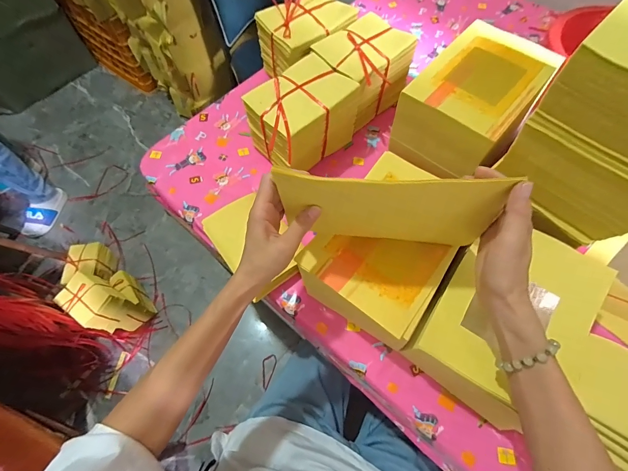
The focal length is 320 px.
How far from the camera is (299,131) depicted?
49.7 cm

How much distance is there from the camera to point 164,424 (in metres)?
0.33

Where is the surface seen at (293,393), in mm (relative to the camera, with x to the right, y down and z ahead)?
(-37, 291, 593)

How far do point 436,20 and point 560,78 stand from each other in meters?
0.62

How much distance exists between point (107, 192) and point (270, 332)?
3.245 ft

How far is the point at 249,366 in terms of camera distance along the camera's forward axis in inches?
45.55

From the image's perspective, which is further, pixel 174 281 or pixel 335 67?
pixel 174 281

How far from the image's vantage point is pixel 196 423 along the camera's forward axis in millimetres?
1083

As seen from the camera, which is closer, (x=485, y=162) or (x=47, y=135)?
(x=485, y=162)

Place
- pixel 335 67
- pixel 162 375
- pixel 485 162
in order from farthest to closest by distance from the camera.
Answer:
1. pixel 335 67
2. pixel 485 162
3. pixel 162 375

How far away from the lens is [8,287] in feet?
3.10

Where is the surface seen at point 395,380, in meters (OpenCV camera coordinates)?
(0.114, 0.203, 0.454)

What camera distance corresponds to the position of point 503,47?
20.50 inches

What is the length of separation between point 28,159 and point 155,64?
0.75 m

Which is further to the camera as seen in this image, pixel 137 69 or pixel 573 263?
pixel 137 69

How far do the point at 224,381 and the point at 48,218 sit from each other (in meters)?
1.03

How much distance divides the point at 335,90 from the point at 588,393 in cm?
61.5

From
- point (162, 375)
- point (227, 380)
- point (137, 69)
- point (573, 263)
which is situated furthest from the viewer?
point (137, 69)

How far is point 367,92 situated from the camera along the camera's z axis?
0.58m

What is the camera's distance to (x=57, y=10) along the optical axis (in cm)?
143.1

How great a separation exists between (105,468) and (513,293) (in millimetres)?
386

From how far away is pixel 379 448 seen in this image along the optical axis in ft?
1.92

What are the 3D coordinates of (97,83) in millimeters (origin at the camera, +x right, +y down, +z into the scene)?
(-1130, -797, 1692)
